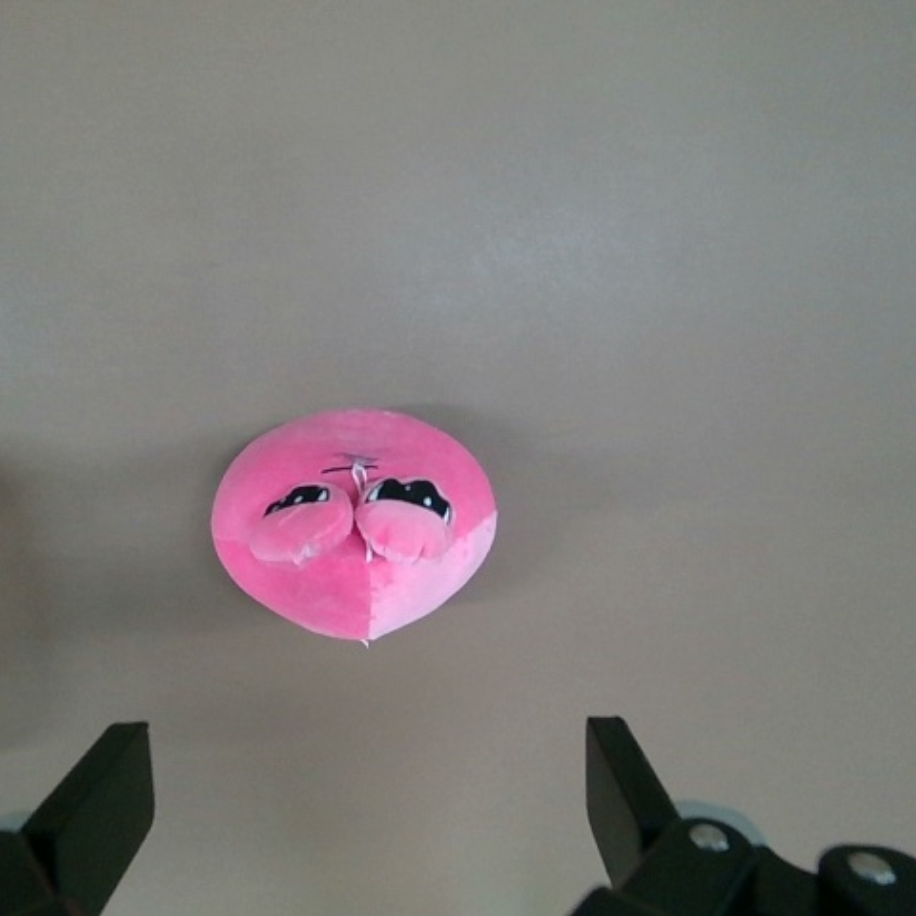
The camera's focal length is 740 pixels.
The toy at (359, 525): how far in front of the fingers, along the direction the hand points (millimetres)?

roughly 240 millimetres

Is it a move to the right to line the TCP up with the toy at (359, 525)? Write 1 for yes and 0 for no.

0

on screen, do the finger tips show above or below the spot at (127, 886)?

above

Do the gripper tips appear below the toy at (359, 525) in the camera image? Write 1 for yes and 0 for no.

1

